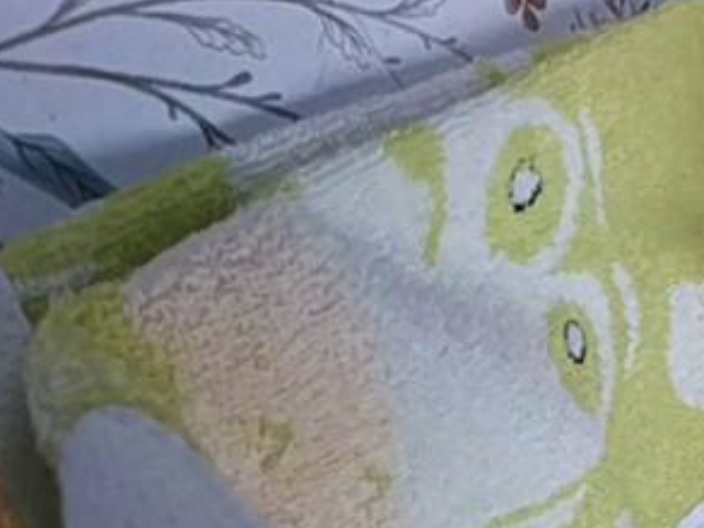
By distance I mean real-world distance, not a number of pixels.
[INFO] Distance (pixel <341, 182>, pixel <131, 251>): 0.033 meters.
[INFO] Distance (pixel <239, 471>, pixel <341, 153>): 0.050 meters.
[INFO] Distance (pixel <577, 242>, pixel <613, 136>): 0.026 meters.
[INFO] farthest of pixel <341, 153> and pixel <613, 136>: Pixel <613, 136>.
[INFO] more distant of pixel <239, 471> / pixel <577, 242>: Pixel <577, 242>.
